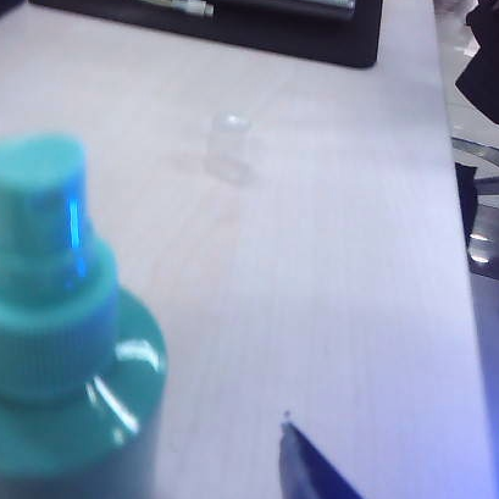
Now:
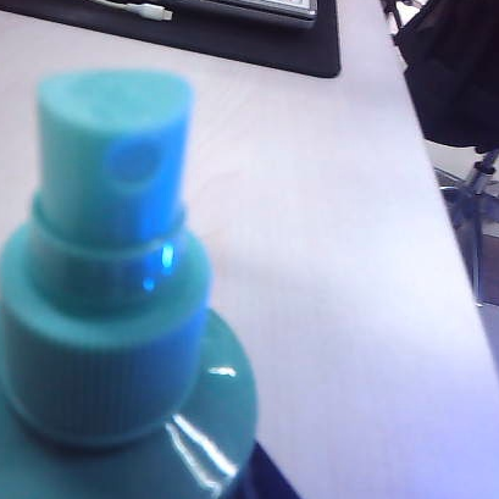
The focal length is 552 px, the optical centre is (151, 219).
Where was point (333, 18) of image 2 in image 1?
[378, 7]
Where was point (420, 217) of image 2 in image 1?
[433, 205]
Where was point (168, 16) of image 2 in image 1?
[210, 11]
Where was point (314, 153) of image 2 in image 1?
[338, 143]
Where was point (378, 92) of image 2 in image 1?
[413, 82]
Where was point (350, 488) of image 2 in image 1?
[325, 436]
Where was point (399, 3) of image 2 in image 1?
out of view
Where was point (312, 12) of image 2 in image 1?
[352, 4]
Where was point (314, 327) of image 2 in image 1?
[313, 302]
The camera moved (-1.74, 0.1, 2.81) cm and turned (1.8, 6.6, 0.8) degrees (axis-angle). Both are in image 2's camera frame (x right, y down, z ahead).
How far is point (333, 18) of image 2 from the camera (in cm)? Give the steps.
In image 1: (378, 7)
Lens distortion: small
Without the rotation = (378, 7) rotated by (-1.8, -6.6, -0.8) degrees = (302, 32)
Shift in x = 302 − 333 = -31 px
Pixels from centre = 302 − 151 = 151 px
Depth = (focal length × move right − pixels from centre × move ahead) ÷ shift = (552 × (-1.74) − 151 × 2.81) ÷ (-31) = (-960.48 − 424.31) ÷ (-31) = -1384.79 ÷ (-31) = 44.7 cm
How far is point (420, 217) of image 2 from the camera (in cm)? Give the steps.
In image 1: (433, 205)
Lens distortion: small
Without the rotation = (433, 205) rotated by (-1.8, -6.6, -0.8) degrees = (357, 219)
Shift in x = 357 − 420 = -63 px
Pixels from centre = 357 − 151 = 206 px
Depth = (focal length × move right − pixels from centre × move ahead) ÷ shift = (552 × (-1.74) − 206 × 2.81) ÷ (-63) = (-960.48 − 578.86) ÷ (-63) = -1539.34 ÷ (-63) = 24.4 cm
